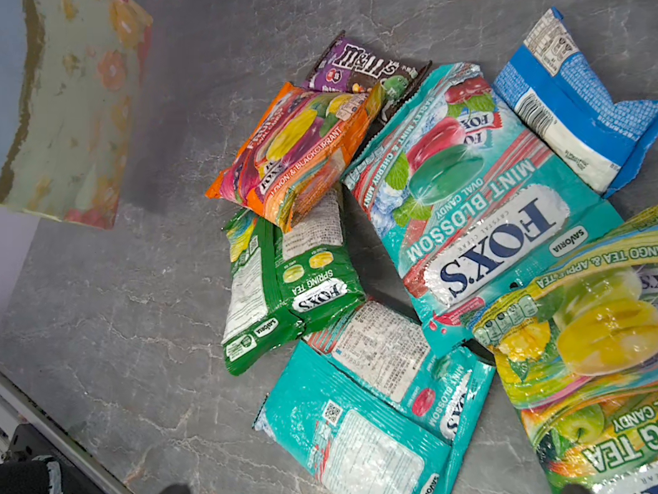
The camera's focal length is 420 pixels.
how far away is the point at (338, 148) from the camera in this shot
The point at (338, 148) sits about 31.3 cm away.

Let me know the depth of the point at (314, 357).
The depth is 29.7 cm.

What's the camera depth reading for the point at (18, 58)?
Its depth is about 35.6 cm.

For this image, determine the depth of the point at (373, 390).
26.9 cm or so.

